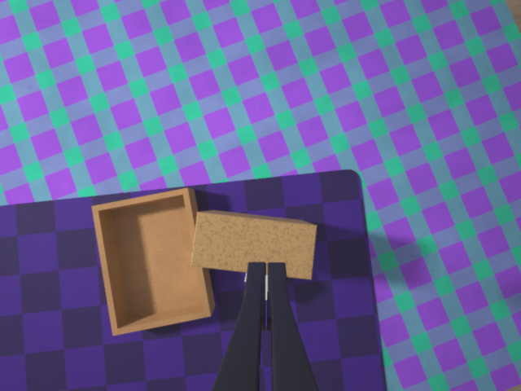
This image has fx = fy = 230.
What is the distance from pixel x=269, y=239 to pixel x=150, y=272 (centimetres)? about 15.0 centimetres
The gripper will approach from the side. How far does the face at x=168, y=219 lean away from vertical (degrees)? about 90°
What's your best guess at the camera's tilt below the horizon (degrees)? about 88°
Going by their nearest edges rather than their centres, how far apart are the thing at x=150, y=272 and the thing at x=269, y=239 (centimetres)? about 0.4 centimetres
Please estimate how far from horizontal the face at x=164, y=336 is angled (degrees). about 0°
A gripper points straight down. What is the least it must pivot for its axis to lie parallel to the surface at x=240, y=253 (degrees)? about 90°
